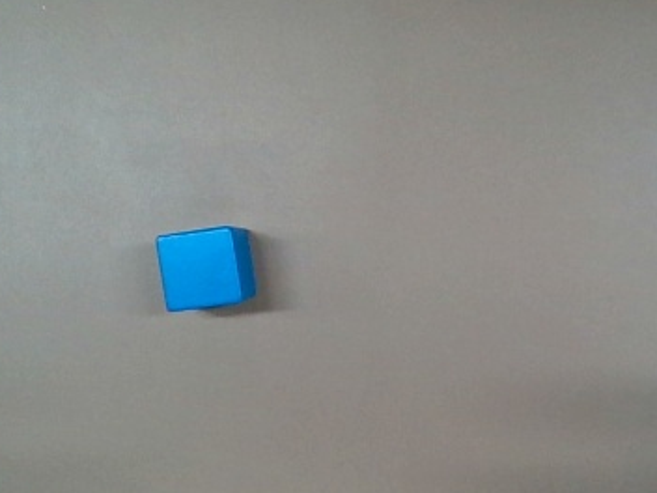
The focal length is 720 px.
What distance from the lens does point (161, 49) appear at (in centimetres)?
51.3

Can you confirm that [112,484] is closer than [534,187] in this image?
No

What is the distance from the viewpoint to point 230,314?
511 millimetres

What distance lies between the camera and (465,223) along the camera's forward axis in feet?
1.619

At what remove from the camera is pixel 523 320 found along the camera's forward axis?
0.490m

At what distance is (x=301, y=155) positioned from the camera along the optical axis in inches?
19.85

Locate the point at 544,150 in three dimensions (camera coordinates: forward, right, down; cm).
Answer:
(48.8, 14.7, -6.5)

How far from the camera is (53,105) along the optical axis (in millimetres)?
521

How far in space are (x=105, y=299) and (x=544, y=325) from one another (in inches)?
12.08

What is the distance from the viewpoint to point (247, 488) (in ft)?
1.678

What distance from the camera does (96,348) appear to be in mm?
520

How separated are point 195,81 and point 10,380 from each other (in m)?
0.248

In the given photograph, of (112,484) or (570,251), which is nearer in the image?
(570,251)

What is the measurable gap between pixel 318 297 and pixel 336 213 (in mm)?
59

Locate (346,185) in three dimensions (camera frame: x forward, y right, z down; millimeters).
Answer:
(501, 13, -41)

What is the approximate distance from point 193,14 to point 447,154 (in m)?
0.196

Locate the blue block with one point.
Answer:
(202, 266)
